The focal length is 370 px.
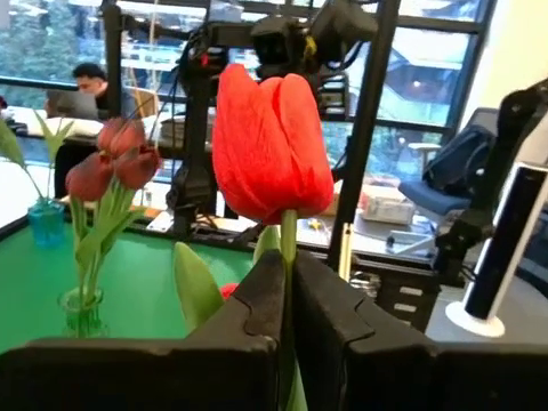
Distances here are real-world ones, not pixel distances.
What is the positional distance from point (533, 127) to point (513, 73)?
275.1 centimetres

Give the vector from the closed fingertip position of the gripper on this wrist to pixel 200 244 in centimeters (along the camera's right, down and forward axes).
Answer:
(-17.5, 7.2, 74.2)

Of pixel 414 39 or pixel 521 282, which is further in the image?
pixel 414 39

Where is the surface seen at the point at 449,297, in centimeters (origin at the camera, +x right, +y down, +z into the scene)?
(108.1, 57.2, 236.0)

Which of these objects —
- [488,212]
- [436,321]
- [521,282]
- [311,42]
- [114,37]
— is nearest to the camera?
[311,42]

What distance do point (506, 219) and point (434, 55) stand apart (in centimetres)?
197.7

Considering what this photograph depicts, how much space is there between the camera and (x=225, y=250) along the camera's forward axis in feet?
2.780

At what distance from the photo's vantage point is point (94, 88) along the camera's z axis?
2344 mm

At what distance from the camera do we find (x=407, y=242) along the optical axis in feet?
10.034

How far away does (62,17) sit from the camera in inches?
120.36

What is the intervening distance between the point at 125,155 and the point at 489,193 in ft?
2.359

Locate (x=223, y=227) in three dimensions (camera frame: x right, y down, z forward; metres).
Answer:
(-0.130, 0.056, 0.925)

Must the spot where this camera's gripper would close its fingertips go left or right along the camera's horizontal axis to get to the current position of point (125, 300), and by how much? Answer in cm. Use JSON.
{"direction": "left", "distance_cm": 26.4}

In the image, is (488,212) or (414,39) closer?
(488,212)

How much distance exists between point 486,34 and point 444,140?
906mm

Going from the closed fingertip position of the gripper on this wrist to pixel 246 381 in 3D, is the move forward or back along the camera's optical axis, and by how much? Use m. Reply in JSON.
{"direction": "back", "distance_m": 0.075}

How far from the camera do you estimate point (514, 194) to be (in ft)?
6.335

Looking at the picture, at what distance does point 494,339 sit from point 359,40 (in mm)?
2108

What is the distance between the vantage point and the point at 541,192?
1.878 m

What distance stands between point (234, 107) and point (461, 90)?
3.801 m

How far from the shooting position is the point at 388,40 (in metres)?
0.696

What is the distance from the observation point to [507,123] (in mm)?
708

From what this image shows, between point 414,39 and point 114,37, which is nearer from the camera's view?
point 114,37

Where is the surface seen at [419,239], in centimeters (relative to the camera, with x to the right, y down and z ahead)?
(116.8, 27.4, 307.4)

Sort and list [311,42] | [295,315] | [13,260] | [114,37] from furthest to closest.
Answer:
[114,37] → [13,260] → [311,42] → [295,315]

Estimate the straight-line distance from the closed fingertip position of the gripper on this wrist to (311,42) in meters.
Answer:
0.403

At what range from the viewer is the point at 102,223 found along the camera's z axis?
1.143ft
